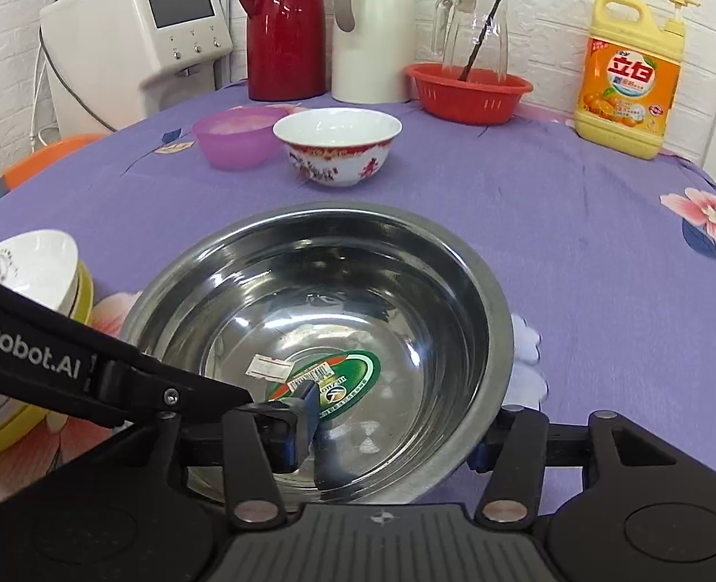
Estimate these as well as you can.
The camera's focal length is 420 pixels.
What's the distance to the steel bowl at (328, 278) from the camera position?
17.2 centimetres
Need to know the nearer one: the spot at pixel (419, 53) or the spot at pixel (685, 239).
The spot at pixel (685, 239)
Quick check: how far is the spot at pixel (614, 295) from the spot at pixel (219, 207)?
31.2 centimetres
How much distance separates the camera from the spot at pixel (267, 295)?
17.2 centimetres
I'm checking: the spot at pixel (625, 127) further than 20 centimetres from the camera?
Yes
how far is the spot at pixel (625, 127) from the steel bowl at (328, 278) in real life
54.5 centimetres
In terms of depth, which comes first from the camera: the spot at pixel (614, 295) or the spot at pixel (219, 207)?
The spot at pixel (614, 295)
